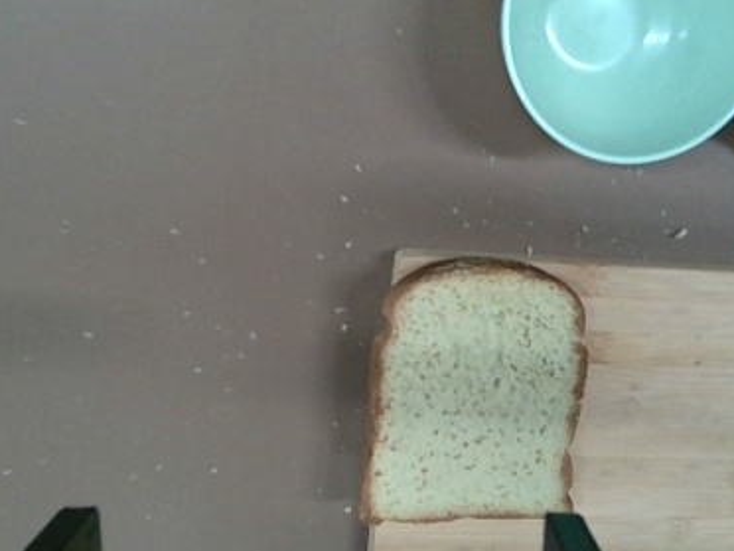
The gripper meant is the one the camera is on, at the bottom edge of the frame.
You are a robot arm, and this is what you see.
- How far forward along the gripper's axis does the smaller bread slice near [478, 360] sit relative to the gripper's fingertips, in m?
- ~0.215 meters
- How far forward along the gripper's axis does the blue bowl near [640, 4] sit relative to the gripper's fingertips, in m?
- ~0.206 meters
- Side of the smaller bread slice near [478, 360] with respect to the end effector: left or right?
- right
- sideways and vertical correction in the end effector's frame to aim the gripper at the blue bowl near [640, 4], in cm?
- 13.3 centimeters to the right, 15.2 centimeters up
